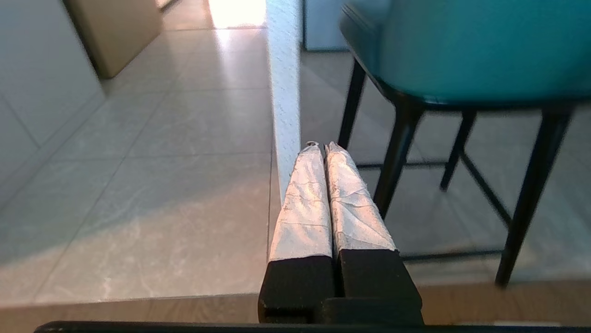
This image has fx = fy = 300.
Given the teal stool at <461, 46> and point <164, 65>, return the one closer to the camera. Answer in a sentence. Of the teal stool at <461, 46> and point <164, 65>, the one in front from the camera's view is the teal stool at <461, 46>.
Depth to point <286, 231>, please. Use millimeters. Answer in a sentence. Point <286, 231> lies at roughly 86 millimeters from the camera.
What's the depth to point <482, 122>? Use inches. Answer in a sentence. Seen from the camera, point <482, 122> lies at a depth of 54.6 inches.
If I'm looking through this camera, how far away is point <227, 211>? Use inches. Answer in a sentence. Point <227, 211> appears at a camera distance of 39.5 inches.
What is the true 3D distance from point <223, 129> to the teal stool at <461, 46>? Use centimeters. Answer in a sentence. Going straight from point <223, 129> to the teal stool at <461, 46> covers 115.6 centimeters.
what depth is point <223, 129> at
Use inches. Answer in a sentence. The z-distance from the camera to point <223, 129> is 54.3 inches.
